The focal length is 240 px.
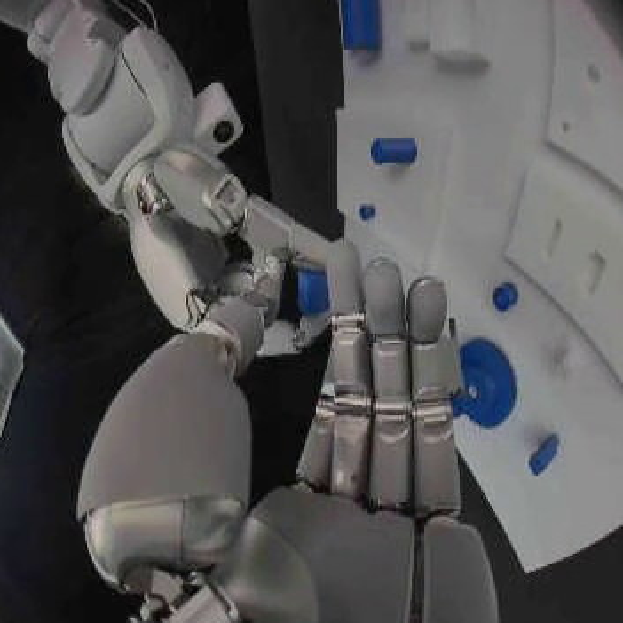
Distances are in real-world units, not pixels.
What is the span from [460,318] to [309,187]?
1.091 feet

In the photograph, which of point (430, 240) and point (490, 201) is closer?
point (490, 201)

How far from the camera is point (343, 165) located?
27.6 cm

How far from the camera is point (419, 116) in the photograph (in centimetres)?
16.0

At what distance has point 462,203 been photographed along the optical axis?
16.1 centimetres

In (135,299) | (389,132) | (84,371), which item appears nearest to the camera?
(389,132)

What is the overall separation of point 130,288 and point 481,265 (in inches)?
60.75

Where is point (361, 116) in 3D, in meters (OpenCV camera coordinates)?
(0.053, -0.160, 0.220)

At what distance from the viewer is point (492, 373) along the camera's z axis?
14.9 centimetres

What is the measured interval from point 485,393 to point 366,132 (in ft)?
0.704

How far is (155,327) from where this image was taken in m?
0.941

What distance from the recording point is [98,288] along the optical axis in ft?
3.553

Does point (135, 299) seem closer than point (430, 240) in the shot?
No

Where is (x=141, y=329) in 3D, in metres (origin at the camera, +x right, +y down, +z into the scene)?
(-0.781, 0.045, 0.941)

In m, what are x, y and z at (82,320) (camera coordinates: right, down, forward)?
(-1.344, -0.008, 1.030)

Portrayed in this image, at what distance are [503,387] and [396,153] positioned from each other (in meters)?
0.158

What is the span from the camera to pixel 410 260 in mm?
224

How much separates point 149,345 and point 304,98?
36.69 inches

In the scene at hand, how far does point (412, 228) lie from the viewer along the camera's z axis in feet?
0.684

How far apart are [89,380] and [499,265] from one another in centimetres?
128.2

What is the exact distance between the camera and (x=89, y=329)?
97.5 cm

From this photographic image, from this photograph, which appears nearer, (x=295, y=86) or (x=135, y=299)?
(x=295, y=86)

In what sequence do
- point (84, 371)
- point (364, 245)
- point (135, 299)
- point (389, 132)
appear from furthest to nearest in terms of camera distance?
point (135, 299)
point (84, 371)
point (364, 245)
point (389, 132)
